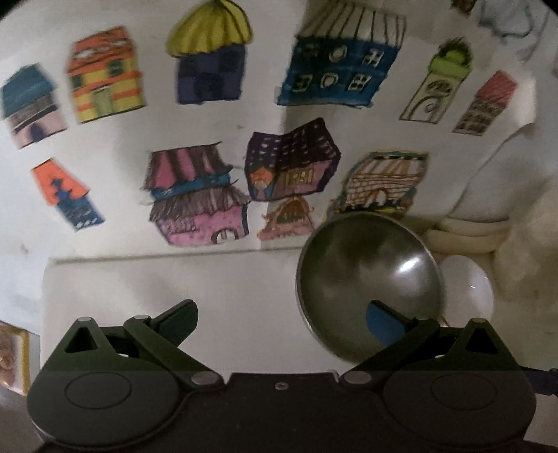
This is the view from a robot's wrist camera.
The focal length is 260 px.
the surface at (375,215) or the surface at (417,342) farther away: the surface at (375,215)
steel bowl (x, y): (366,278)
